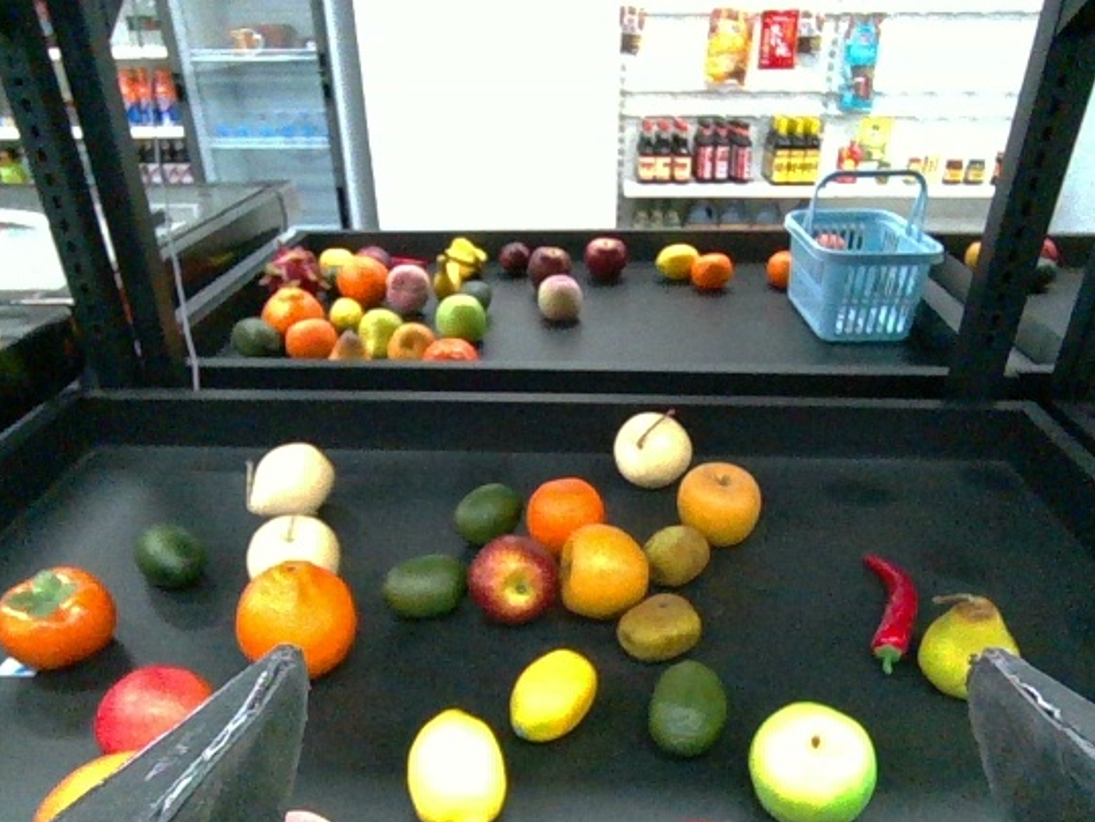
Measured across, the avocado at (688, 706) comes to 2.2 in.
In terms of distance to the camera, between the chili at (892, 610) and the avocado at (688, 706) the larger belongs to the chili.
The distance of the chili at (892, 610) from the green apple at (810, 763) is about 9.5 in.
